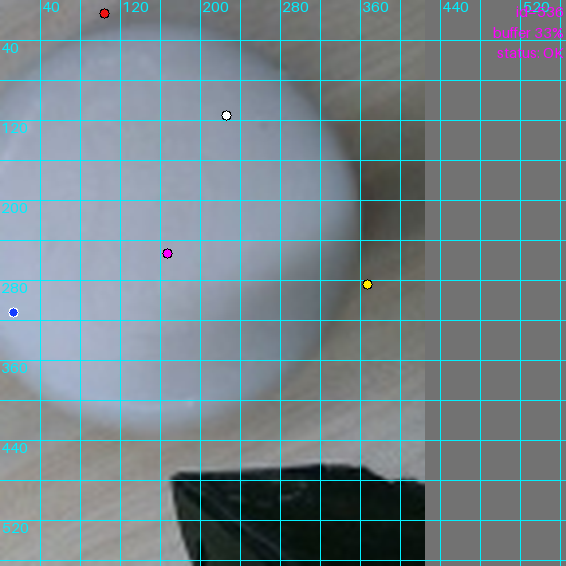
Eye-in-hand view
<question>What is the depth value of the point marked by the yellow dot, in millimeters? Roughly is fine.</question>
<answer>About 167mm.</answer>
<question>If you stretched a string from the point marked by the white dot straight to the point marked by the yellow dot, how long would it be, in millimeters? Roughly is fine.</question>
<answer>About 52mm.</answer>
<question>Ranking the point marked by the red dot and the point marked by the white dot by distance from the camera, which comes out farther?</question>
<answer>The point marked by the red dot.</answer>
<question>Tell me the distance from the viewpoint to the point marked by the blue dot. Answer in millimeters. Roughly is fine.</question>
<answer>About 134mm.</answer>
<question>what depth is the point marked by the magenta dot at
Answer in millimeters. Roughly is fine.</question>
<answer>About 131mm.</answer>
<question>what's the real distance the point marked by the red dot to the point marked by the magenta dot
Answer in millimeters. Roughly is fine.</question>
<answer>About 62mm.</answer>
